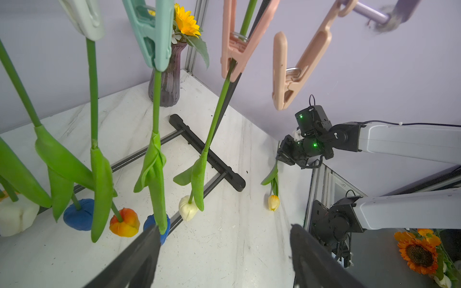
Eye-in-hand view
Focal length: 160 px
**Question:** Quick one: depth of the peach plastic clothespin at 290,78? [meters] No need to be exact.
**Answer:** 0.12

**Question:** L/R offset to the peach plastic clothespin at 290,78 from the tips? [meters] No need to be exact.
**Answer:** right 0.05

**Question:** how far left right up down to get on the green stem at 90,43
[meters] No need to be exact.
**Answer:** left 0.09, up 0.09

**Question:** How far forward until the jaws are level with the green stem at 90,43? [meters] No need to be exact.
**Answer:** 0.06

**Question:** Vertical offset of the peach plastic clothespin at 290,78 w.r.t. gripper axis, tool frame. [meters] No need to be exact.
**Answer:** up 0.07

